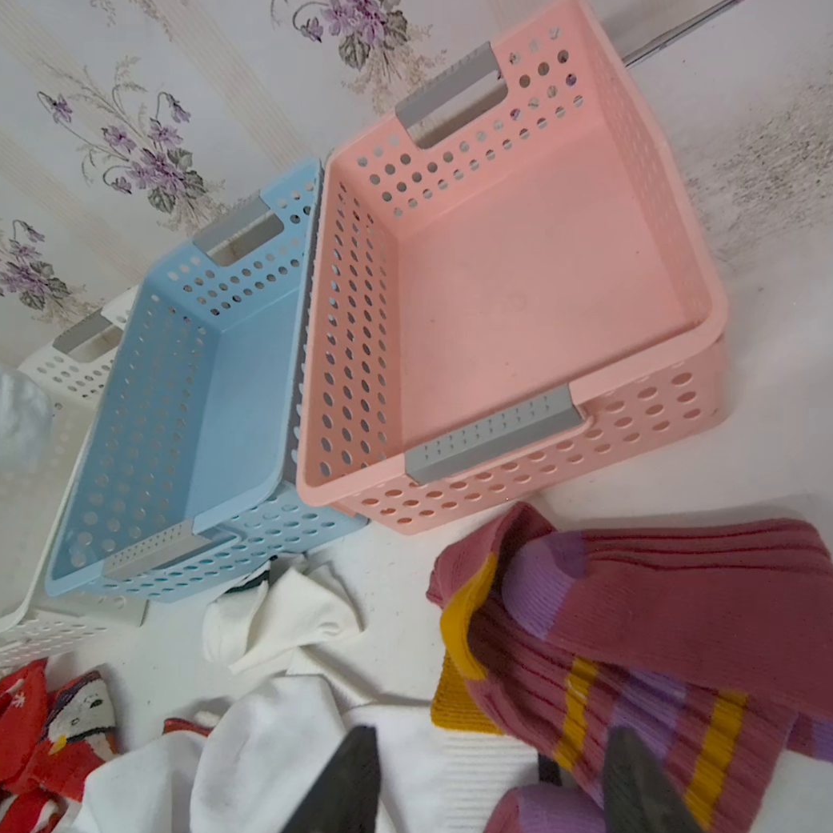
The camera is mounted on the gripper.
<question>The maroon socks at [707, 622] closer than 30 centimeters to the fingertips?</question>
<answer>yes</answer>
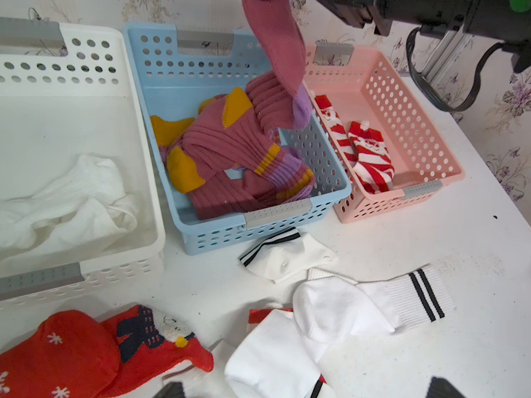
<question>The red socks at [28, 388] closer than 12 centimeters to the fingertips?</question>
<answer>no</answer>
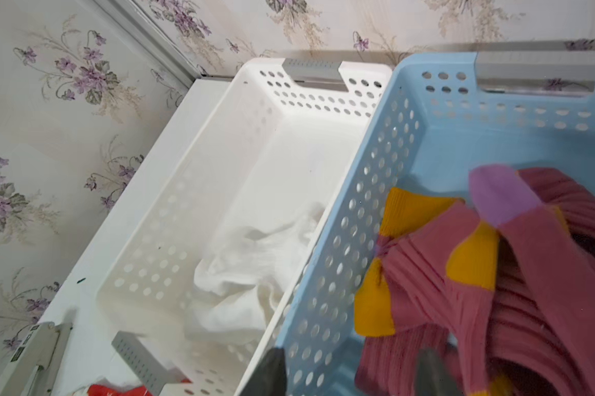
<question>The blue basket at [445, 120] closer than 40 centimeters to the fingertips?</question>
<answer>yes</answer>
